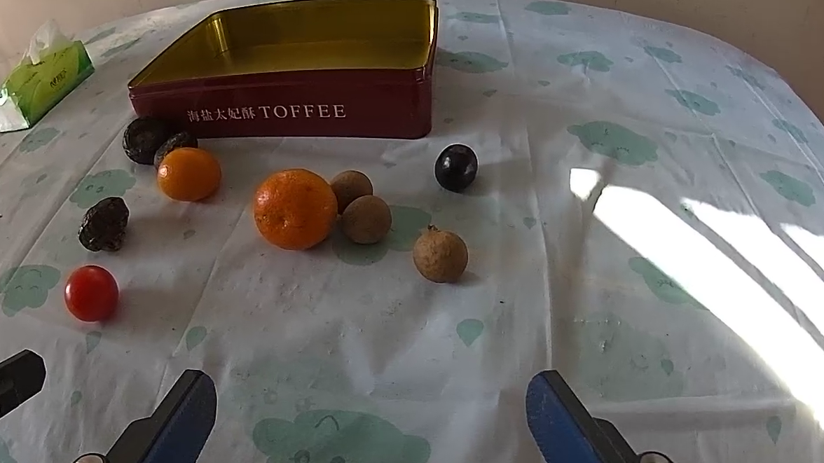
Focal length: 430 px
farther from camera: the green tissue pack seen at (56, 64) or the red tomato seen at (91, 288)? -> The green tissue pack.
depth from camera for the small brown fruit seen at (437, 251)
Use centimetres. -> 19.1 centimetres.
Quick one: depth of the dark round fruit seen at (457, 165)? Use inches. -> 9.2 inches.
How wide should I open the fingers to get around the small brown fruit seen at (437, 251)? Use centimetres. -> 2.6 centimetres.
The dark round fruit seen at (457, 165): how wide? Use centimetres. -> 2.6 centimetres.
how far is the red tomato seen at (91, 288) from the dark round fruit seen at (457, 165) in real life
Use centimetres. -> 20.9 centimetres.
